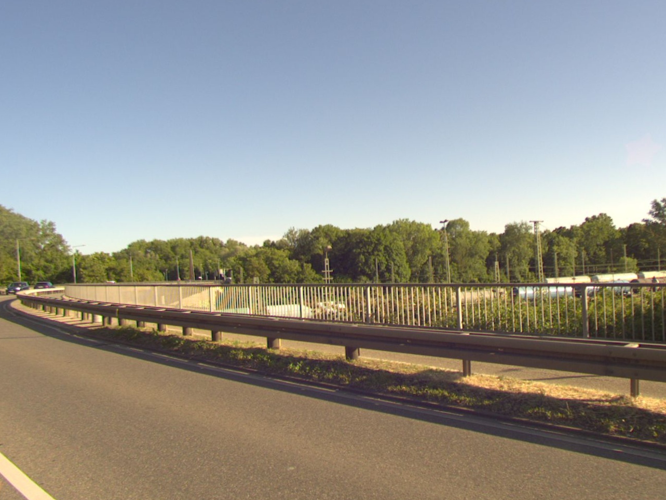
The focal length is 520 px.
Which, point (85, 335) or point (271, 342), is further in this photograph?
point (85, 335)

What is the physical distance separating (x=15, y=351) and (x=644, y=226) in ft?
48.3

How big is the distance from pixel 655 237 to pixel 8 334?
17382 mm

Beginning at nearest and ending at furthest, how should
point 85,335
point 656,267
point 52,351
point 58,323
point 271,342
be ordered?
point 271,342 → point 52,351 → point 656,267 → point 85,335 → point 58,323

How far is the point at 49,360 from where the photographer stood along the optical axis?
9937 millimetres

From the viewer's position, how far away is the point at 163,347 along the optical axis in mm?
10866

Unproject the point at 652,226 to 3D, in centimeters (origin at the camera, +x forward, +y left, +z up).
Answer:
(1220, -787, 57)

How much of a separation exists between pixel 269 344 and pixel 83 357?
369 centimetres

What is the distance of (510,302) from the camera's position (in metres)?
9.14

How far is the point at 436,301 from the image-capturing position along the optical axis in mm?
10764

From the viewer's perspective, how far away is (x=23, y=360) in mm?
10058

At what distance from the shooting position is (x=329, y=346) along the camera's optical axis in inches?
370

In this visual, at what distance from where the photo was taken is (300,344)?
9914 mm

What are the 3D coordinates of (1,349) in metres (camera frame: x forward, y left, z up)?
(12.01, 7.31, -2.16)

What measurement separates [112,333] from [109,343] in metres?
1.10

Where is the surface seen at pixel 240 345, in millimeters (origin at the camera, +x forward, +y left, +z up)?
(9443, 1644, -1678)

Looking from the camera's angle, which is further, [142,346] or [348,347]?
[142,346]

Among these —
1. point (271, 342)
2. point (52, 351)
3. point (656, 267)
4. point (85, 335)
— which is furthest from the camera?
point (85, 335)

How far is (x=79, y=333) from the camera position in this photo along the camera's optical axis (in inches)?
589

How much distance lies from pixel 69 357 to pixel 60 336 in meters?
4.83

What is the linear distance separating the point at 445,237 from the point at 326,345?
30.7 meters

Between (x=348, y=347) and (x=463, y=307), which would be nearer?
(x=348, y=347)

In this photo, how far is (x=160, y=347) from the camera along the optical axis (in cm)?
1091
